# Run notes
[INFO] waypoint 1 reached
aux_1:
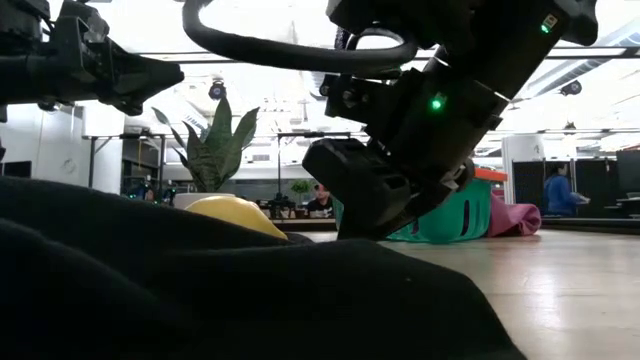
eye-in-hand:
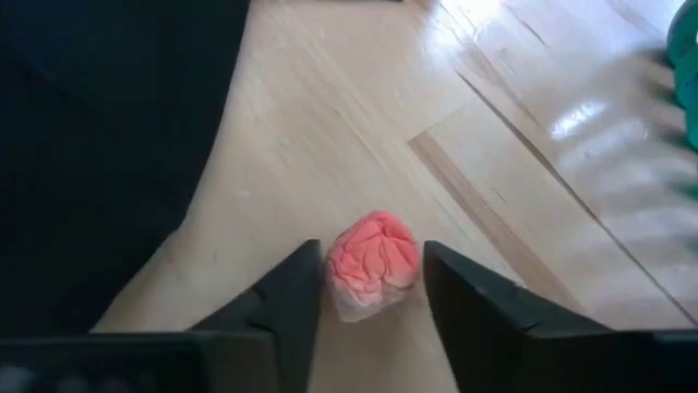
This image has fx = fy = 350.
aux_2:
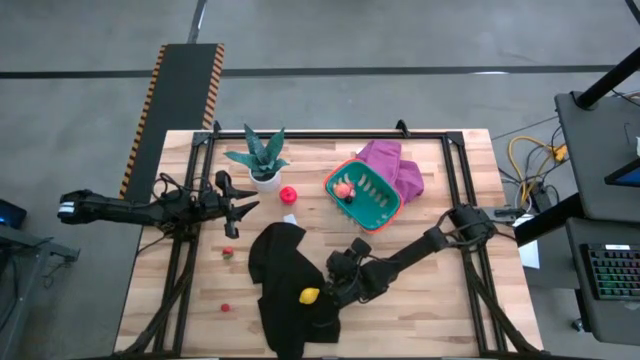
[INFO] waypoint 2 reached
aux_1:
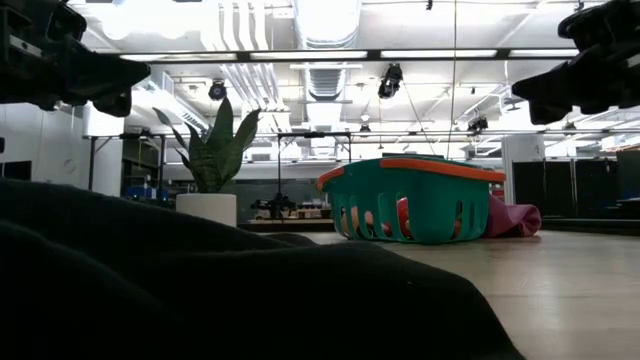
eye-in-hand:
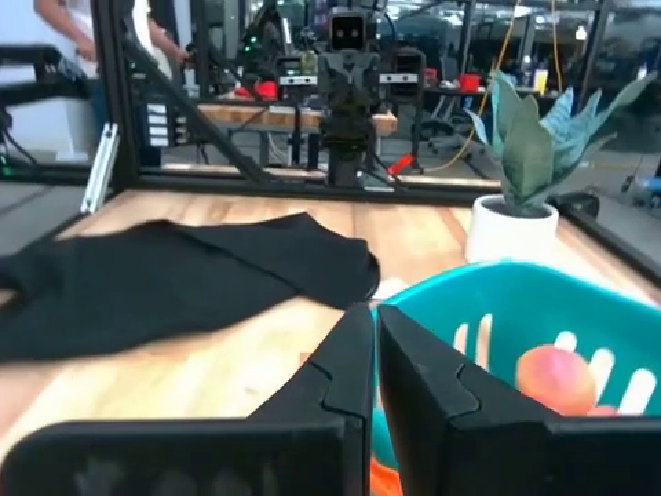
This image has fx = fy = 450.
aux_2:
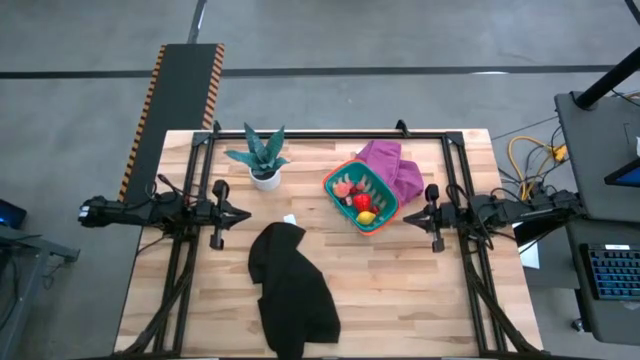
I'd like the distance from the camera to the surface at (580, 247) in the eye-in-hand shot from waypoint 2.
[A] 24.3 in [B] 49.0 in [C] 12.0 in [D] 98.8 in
[A]
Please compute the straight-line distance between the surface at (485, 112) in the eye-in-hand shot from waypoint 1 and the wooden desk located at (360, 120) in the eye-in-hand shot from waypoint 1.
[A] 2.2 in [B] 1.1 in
[A]
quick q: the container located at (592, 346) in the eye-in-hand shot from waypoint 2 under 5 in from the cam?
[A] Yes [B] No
[B]
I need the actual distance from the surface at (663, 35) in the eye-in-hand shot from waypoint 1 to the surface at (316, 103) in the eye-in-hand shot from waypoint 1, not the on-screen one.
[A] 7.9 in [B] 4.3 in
[A]
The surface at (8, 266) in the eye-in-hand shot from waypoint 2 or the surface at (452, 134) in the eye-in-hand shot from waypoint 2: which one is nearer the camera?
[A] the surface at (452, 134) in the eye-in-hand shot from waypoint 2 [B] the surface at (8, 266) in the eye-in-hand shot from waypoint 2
[B]
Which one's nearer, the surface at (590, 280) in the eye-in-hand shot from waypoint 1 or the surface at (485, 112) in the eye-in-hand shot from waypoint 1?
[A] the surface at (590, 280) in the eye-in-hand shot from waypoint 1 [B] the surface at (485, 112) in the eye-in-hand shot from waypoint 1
[A]
